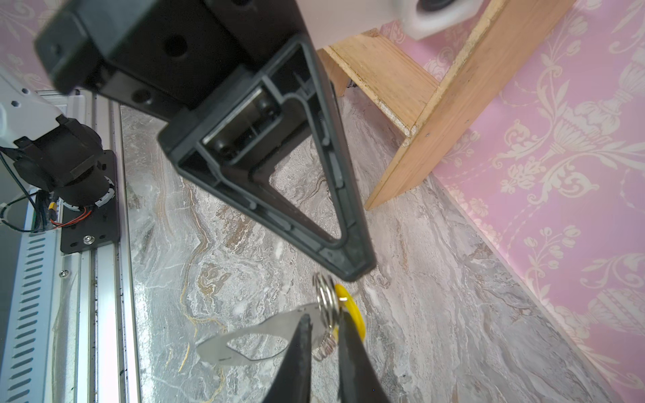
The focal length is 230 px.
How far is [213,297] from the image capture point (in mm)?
365

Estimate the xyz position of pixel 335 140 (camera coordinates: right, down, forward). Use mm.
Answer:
(4, -19, 80)

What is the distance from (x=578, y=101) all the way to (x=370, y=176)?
0.398m

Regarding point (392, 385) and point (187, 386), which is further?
point (392, 385)

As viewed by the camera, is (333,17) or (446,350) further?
(446,350)

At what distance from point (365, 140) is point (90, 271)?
0.641 m

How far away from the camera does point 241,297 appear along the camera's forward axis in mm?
374

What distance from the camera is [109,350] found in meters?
0.305

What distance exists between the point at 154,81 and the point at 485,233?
0.701 meters

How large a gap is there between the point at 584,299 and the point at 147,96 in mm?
730

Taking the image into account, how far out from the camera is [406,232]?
52.5 cm

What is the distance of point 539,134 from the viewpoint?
45.5 cm

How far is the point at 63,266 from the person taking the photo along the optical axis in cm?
34.2

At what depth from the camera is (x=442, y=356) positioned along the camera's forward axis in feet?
1.294

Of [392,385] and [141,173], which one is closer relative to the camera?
[392,385]

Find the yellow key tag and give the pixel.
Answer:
(351, 301)

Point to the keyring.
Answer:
(245,344)

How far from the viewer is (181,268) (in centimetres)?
37.7

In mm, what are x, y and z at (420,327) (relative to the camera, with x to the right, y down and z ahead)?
(176, 225, 414)
